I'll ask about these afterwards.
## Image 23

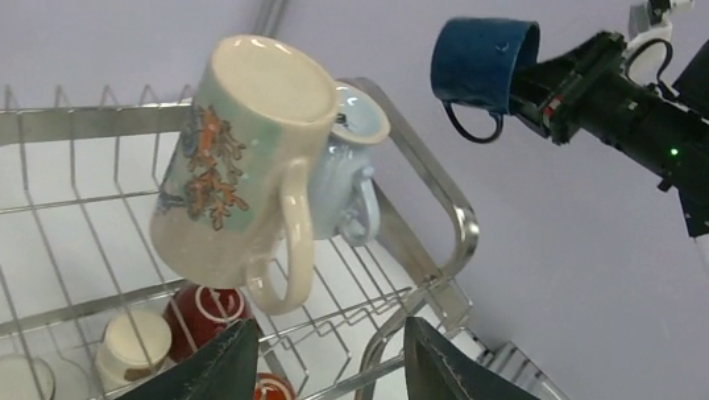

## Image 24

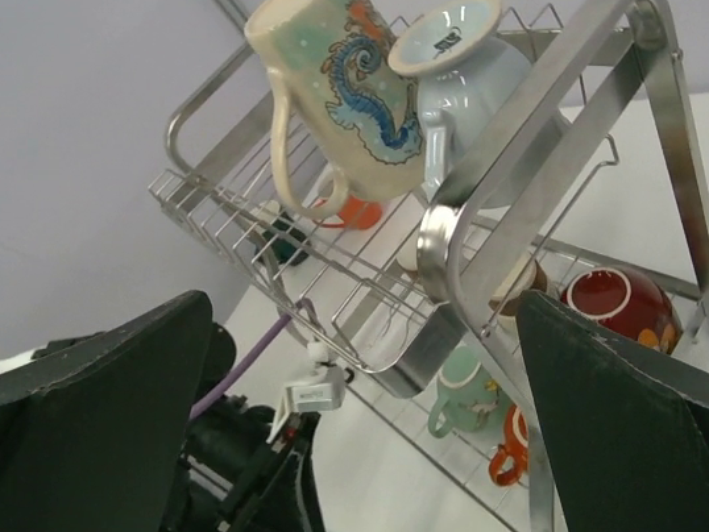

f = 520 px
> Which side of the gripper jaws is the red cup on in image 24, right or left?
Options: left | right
right
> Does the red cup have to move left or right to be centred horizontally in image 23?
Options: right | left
right
